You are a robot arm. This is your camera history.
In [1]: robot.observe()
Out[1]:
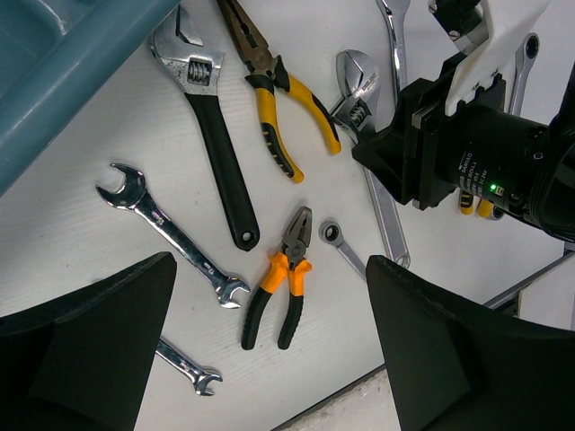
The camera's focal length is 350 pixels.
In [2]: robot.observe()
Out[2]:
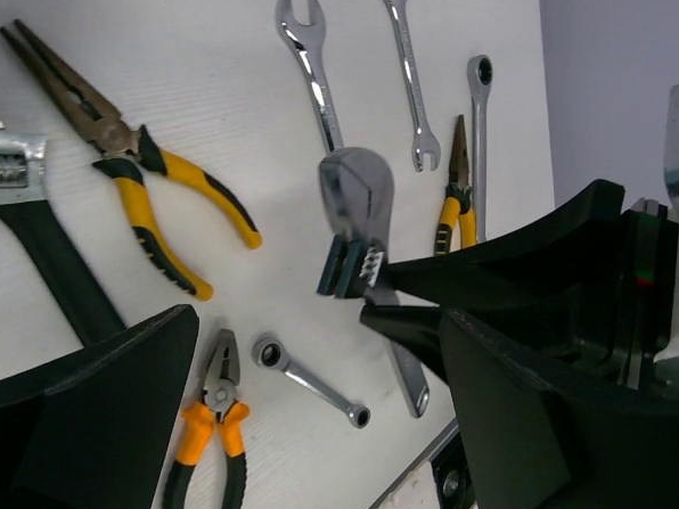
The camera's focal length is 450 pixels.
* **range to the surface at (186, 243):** 26.3 centimetres
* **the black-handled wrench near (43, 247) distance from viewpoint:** 20.9 centimetres
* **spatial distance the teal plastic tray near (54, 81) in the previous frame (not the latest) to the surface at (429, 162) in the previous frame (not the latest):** 21.4 centimetres
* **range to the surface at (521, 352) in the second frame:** 10.1 centimetres
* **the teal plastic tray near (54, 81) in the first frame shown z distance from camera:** 14.3 centimetres
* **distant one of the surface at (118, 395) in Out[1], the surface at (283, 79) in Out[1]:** the surface at (283, 79) in Out[1]
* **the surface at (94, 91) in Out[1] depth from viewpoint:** 15.4 centimetres
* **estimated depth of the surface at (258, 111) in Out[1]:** 28.0 centimetres
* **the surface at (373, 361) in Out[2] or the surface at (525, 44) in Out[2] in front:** the surface at (373, 361) in Out[2]
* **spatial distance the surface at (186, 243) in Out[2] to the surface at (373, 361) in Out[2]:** 19.7 centimetres
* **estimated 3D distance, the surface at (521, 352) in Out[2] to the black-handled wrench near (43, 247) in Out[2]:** 21.3 centimetres
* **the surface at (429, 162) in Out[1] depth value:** 23.5 centimetres
